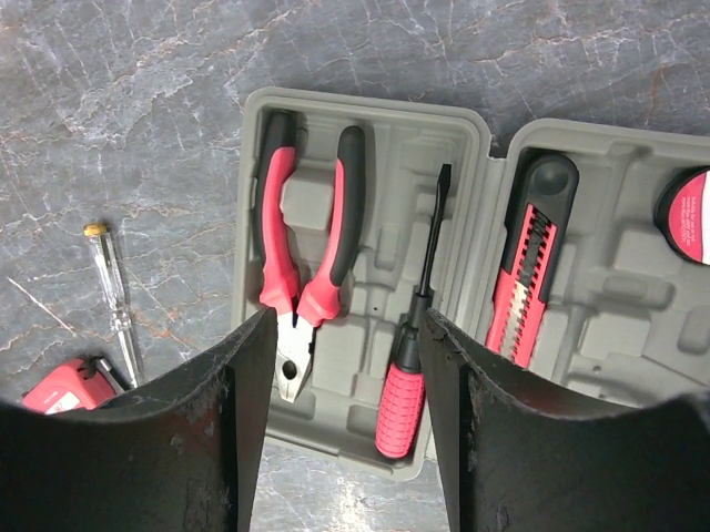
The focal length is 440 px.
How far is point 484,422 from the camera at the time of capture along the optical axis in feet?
0.260

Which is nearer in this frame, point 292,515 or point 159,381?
point 159,381

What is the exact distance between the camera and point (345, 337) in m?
0.240

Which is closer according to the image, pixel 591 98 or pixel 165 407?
pixel 165 407

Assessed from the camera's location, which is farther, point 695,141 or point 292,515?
point 292,515

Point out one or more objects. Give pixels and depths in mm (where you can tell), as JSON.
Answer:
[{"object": "red-handled screwdriver", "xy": [402, 388], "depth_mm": 231}, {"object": "thin clear-handled screwdriver", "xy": [111, 288]}, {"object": "red utility knife", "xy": [521, 277], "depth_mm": 209}]

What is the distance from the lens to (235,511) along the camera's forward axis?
9.5cm

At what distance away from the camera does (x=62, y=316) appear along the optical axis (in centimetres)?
31.6

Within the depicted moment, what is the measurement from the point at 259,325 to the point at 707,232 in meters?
0.188

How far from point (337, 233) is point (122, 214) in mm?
156

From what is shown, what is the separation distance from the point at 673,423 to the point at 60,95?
13.39 inches

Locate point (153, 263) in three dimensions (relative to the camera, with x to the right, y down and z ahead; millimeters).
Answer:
(-131, -3, 284)

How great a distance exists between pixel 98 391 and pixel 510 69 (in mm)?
331

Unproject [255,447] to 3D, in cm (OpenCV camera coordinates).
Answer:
(-2.6, 4.7, 11.4)

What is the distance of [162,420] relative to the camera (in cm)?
6.0

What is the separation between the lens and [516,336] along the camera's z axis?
21.7cm

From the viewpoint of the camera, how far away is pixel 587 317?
0.687 ft

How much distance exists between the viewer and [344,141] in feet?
0.696
